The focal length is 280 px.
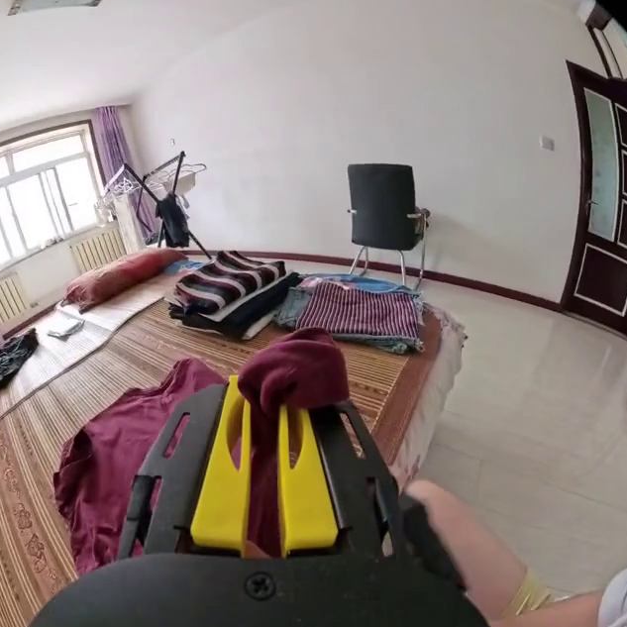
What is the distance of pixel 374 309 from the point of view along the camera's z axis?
0.883 meters

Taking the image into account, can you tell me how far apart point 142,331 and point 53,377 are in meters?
0.408

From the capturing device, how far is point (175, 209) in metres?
2.786

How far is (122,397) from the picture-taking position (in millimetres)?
641

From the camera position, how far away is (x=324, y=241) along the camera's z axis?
315.8 cm

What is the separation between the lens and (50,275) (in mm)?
2967

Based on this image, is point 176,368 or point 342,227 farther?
point 342,227

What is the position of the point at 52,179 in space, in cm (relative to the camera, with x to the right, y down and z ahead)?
(-377.2, -236.9, 286.9)

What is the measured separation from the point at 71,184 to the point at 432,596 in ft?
17.536

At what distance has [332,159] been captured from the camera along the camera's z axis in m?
2.708

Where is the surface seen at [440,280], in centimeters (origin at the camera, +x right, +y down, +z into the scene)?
(127.2, -36.0, 272.5)

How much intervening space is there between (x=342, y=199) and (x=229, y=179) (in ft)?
4.963

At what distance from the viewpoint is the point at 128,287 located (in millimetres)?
1390

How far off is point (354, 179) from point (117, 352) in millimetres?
2081

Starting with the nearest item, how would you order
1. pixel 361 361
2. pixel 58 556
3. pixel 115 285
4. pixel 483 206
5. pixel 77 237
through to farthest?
pixel 58 556
pixel 361 361
pixel 115 285
pixel 483 206
pixel 77 237

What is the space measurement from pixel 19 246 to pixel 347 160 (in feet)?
14.855

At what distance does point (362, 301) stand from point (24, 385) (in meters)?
1.349

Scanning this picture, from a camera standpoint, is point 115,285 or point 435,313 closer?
point 435,313

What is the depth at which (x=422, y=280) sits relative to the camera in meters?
2.788

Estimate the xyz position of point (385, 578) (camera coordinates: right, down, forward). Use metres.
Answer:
(0.019, 0.053, 0.040)

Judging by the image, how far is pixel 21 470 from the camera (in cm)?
38.1

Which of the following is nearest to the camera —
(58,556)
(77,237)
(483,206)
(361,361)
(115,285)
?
(58,556)

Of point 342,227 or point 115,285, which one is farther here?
point 342,227
